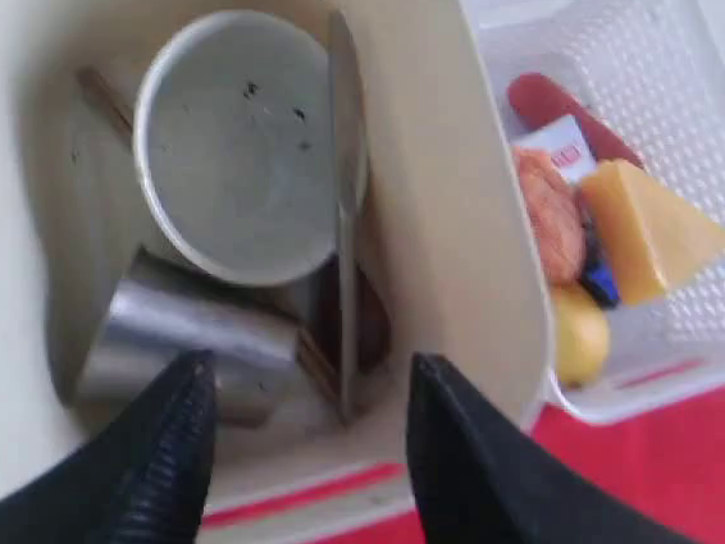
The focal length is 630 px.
Does the silver table knife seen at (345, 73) lie on the left-hand or right-hand side of the gripper? Reply in plain English.
=> Looks like right.
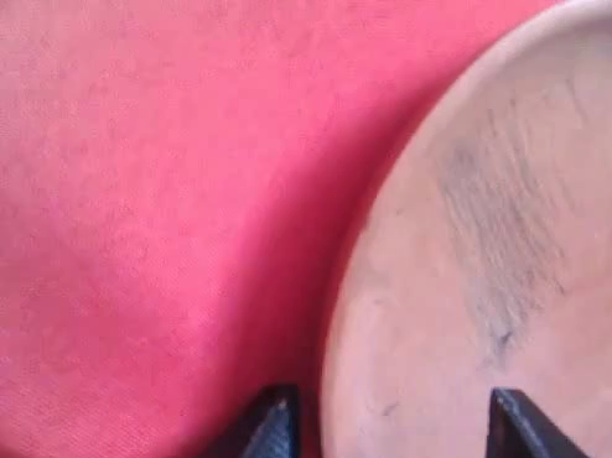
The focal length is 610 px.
Does the red cloth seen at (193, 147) lie on the left-hand or right-hand side of the gripper? Reply in plain English.
=> Looks like left.
